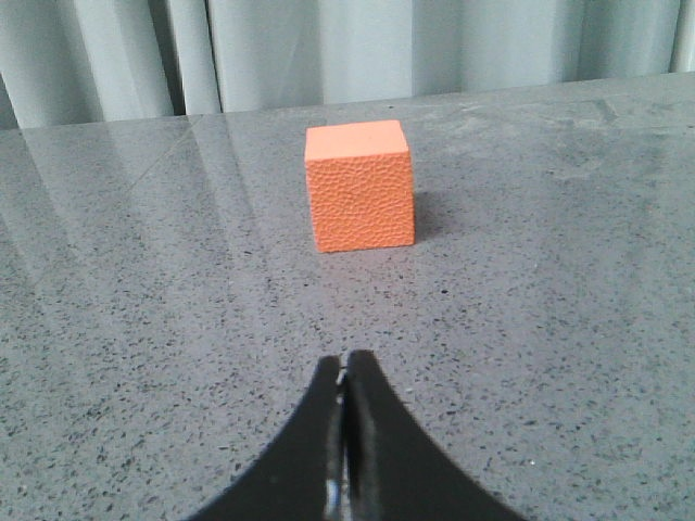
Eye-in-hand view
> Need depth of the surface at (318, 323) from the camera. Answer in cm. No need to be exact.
26
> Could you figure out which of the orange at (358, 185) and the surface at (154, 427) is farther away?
orange at (358, 185)
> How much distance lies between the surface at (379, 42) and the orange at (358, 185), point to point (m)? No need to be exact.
0.37
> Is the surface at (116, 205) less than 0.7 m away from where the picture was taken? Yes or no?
Yes
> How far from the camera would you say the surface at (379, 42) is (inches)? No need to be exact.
24
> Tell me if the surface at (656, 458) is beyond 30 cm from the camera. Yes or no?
No
